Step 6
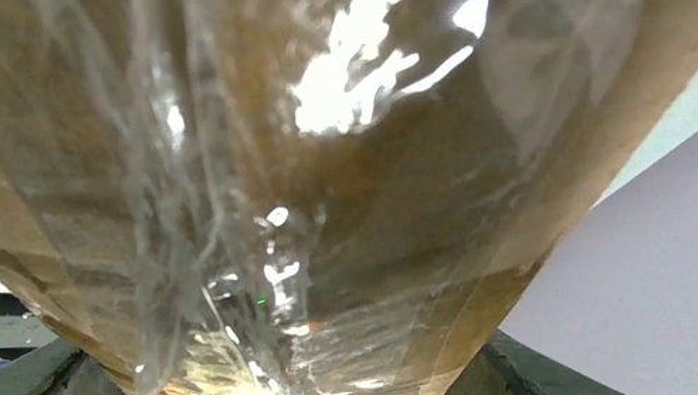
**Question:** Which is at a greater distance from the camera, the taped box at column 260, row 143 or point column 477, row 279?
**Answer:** point column 477, row 279

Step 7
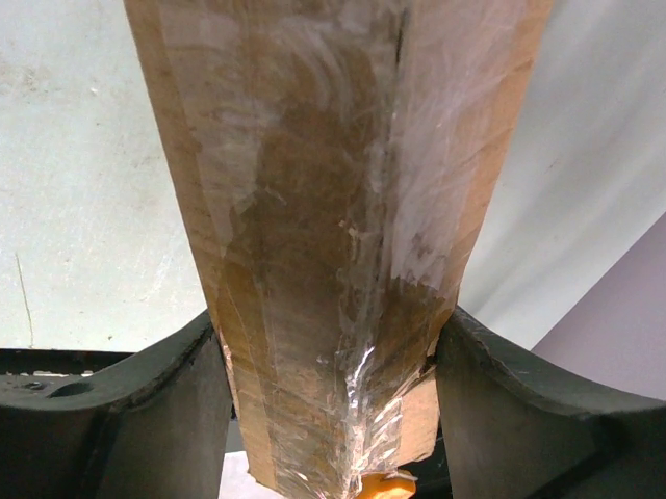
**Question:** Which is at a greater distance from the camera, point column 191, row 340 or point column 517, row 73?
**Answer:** point column 191, row 340

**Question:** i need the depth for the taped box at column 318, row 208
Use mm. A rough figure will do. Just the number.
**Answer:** 83

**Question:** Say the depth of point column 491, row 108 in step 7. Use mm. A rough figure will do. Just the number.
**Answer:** 82

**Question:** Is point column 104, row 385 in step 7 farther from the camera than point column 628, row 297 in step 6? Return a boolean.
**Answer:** false

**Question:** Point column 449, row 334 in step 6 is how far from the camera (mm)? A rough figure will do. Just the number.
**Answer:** 90

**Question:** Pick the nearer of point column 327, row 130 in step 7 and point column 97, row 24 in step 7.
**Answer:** point column 327, row 130 in step 7

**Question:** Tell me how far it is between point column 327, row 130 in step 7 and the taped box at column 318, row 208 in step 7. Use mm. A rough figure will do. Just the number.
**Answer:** 15

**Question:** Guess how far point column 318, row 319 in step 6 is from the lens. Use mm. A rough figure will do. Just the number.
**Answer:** 78

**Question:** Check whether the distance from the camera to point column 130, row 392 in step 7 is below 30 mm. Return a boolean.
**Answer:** false

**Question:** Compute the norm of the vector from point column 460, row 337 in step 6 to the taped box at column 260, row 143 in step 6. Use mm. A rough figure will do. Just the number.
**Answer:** 53

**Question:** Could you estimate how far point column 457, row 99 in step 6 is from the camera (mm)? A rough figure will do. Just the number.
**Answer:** 53

